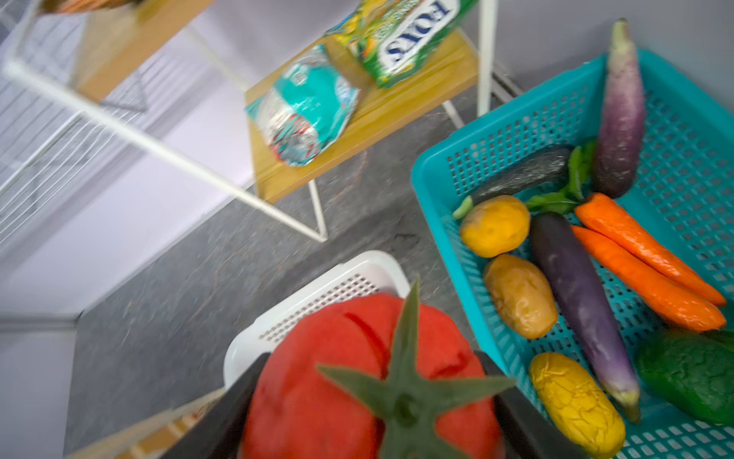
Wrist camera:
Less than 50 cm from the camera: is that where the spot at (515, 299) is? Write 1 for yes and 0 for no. 1
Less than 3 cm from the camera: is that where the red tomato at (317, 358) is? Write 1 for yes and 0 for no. 0
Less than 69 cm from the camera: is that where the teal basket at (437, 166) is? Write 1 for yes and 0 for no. 1
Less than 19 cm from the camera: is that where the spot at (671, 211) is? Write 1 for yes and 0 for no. 0
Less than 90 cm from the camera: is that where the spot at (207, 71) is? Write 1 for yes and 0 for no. 1
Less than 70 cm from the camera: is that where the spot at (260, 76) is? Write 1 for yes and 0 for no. 1
